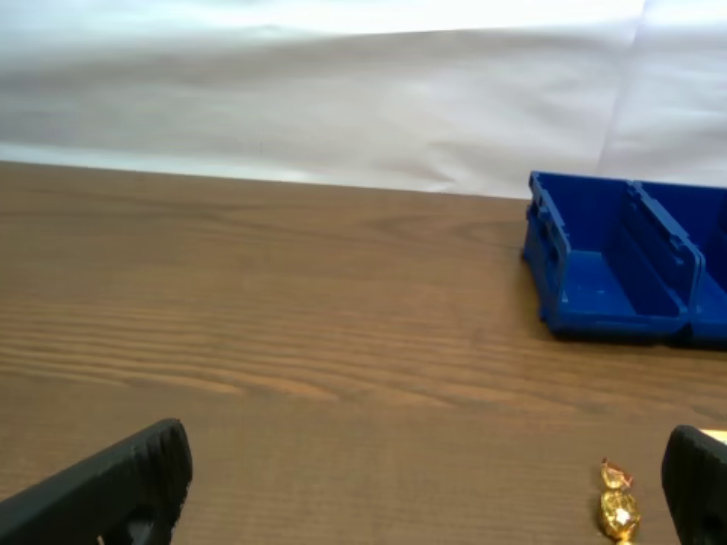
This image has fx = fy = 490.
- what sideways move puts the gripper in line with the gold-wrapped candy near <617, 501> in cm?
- Right: 9.9 cm
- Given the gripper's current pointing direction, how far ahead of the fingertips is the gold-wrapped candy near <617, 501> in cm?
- About 11.4 cm
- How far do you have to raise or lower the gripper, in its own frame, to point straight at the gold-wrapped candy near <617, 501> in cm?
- Down: 15.0 cm
